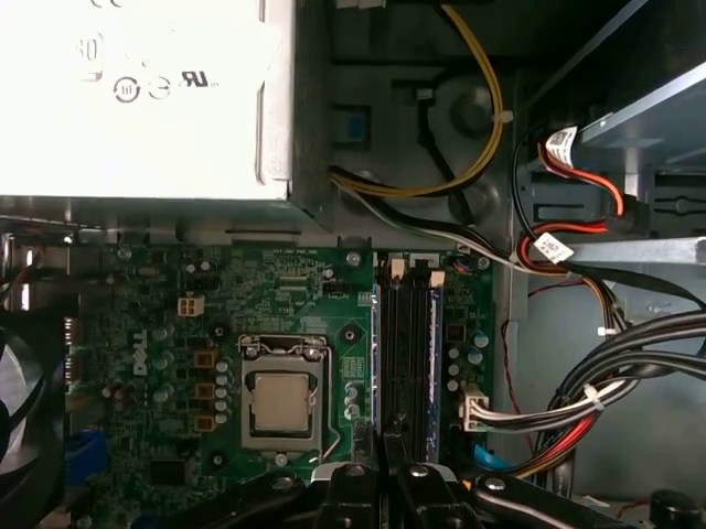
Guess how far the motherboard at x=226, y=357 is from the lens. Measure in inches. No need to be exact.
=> Roughly 10 inches from the viewpoint.
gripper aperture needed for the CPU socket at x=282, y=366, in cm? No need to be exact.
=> Something like 4 centimetres.
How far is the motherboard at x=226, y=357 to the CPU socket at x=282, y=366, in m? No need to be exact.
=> Just about 0.03 metres.
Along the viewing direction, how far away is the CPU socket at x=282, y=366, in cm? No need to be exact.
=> It's 24 centimetres away.
